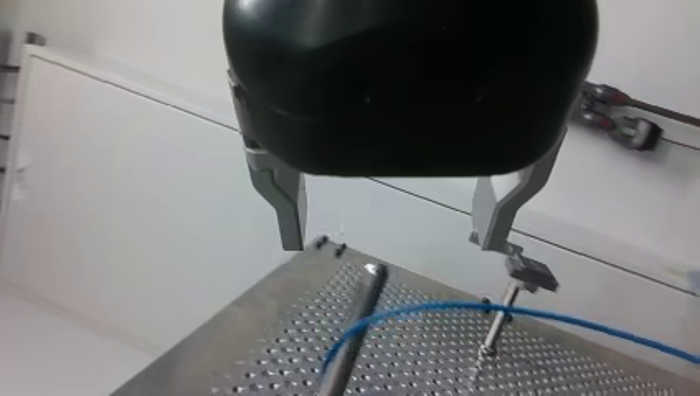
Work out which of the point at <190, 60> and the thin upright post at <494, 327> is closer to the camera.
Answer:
The thin upright post at <494, 327>
